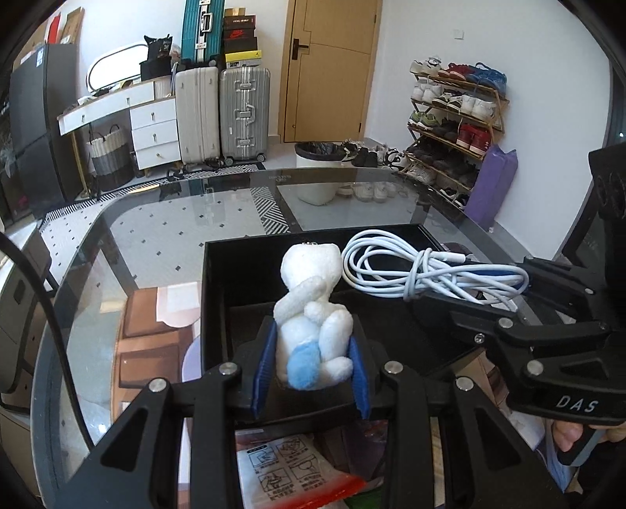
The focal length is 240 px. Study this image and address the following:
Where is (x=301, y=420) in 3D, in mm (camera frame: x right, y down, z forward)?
(-4, 67, 85)

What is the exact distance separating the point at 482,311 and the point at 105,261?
371 millimetres

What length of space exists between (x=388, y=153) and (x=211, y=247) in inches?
79.03

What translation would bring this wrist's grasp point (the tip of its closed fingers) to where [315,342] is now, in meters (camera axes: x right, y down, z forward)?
(0.002, 0.001, -0.029)

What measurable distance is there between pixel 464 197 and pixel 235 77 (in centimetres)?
166.6

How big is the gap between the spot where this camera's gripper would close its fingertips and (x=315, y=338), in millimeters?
28

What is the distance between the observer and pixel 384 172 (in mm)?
526

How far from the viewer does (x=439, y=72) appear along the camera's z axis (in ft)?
3.238

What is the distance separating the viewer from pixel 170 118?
47.34 inches

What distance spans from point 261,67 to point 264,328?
5.726 ft

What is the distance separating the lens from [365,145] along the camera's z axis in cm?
215.2

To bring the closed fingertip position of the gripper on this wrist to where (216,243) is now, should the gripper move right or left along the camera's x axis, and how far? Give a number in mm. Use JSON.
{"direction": "left", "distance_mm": 63}

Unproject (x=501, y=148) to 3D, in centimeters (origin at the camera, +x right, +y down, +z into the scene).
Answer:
(117.8, -69.7, 102.3)

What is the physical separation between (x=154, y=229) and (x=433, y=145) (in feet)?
5.879

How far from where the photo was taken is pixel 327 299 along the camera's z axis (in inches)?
4.48

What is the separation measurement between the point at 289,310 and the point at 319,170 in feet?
1.385

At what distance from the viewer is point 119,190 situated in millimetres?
1286

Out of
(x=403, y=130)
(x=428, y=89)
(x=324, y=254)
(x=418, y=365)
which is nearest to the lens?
(x=324, y=254)

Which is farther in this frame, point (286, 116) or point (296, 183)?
point (286, 116)

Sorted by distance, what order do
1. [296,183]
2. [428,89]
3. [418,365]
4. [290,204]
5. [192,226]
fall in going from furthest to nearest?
1. [428,89]
2. [296,183]
3. [290,204]
4. [192,226]
5. [418,365]

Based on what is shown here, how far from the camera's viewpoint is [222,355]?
129 mm

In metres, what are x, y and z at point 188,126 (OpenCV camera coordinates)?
(-0.835, -0.905, 1.290)

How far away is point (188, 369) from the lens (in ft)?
0.495

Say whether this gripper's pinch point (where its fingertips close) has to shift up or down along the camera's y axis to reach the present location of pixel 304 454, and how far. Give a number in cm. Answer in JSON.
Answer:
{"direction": "down", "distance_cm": 6.9}

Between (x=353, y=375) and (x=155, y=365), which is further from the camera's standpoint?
(x=155, y=365)

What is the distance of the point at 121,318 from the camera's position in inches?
6.70

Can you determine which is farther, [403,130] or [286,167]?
[403,130]
